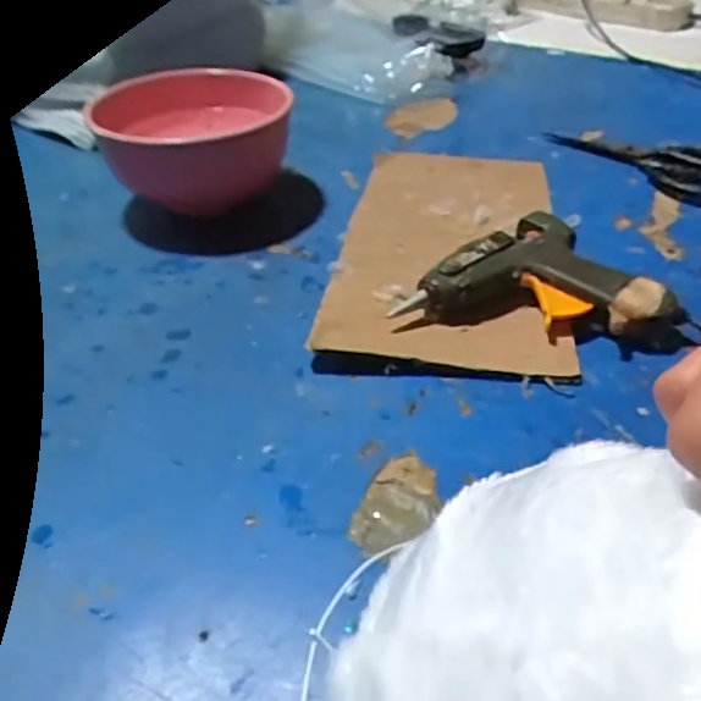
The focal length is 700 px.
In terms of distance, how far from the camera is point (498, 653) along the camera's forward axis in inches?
4.88

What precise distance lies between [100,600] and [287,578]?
7.5 cm

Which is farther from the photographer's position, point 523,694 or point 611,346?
point 611,346

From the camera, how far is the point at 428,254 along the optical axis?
47.5cm

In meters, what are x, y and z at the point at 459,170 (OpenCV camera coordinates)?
(0.090, -0.148, 0.576)

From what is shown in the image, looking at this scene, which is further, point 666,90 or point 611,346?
point 666,90

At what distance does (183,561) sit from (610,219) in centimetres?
39.0

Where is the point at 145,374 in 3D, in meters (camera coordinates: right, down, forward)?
(-0.114, 0.013, 0.392)

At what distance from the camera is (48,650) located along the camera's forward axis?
0.27 m

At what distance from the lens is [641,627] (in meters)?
0.12

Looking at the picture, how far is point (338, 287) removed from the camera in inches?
17.14

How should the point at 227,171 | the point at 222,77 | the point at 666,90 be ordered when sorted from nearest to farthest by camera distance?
the point at 227,171 → the point at 222,77 → the point at 666,90

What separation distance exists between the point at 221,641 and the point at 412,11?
801 millimetres

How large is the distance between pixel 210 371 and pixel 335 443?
93 mm

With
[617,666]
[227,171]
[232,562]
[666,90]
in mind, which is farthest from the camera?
[666,90]

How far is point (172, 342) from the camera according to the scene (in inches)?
16.29

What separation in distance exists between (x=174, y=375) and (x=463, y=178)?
297mm

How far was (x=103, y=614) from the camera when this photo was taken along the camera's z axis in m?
0.28

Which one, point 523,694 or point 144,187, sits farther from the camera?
point 144,187

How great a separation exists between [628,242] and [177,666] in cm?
39.9

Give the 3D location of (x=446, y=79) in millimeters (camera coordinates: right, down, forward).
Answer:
(108, -304, 789)

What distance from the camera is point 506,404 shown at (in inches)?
14.39

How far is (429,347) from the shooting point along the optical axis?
387 millimetres
